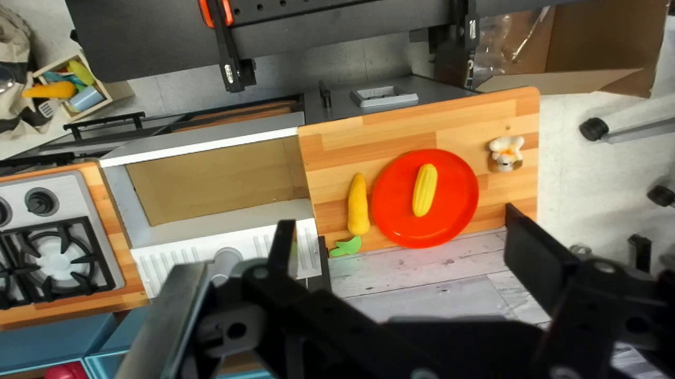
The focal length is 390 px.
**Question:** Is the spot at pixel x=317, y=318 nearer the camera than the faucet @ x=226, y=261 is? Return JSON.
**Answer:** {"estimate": true}

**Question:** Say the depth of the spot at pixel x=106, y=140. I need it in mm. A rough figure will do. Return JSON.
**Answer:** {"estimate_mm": 846}

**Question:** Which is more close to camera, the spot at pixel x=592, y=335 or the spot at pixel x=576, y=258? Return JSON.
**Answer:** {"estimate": "spot at pixel x=592, y=335"}

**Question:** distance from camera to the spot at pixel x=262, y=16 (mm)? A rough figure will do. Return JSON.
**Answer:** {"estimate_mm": 419}

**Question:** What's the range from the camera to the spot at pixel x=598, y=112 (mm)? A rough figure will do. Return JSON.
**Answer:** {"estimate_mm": 1207}

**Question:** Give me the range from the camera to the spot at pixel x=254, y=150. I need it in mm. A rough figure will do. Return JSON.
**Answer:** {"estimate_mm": 718}

